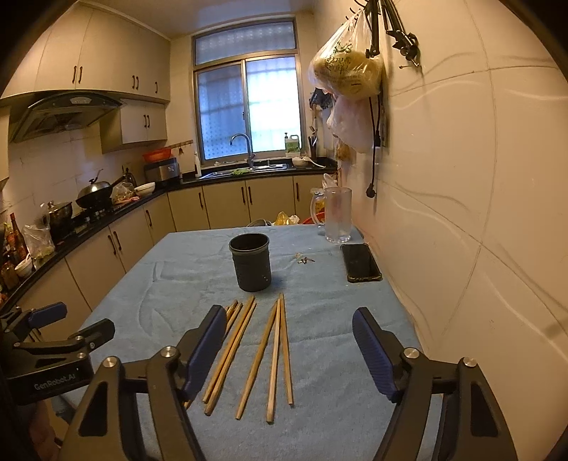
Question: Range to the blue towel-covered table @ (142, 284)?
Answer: 1.6 feet

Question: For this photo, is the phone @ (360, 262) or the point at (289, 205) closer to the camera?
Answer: the phone @ (360, 262)

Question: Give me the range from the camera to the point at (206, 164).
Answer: 7.0 feet

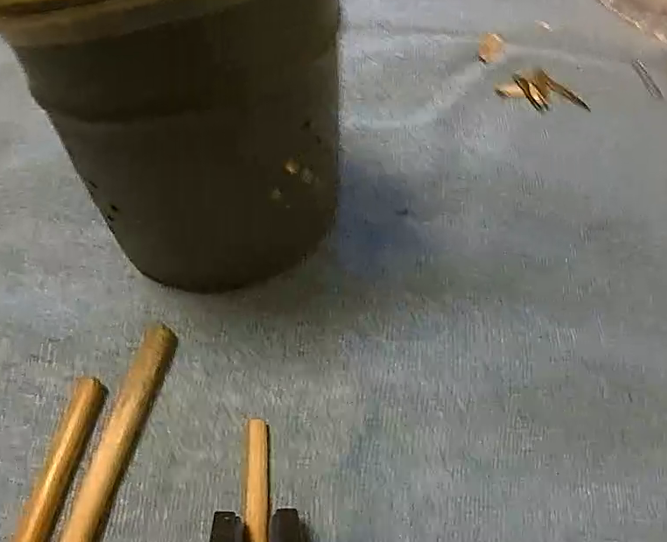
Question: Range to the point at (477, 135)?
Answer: 0.6 feet

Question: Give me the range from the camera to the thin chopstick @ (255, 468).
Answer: 0.4 feet

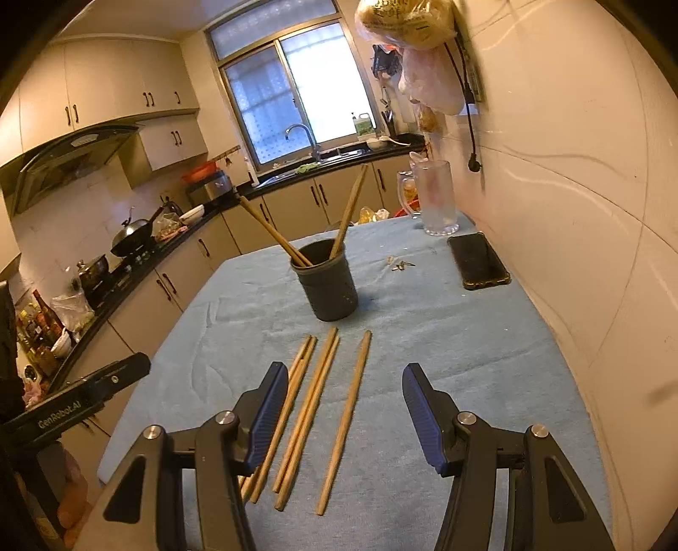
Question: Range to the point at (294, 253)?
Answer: 1.2 feet

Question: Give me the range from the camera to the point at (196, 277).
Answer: 4.4 feet

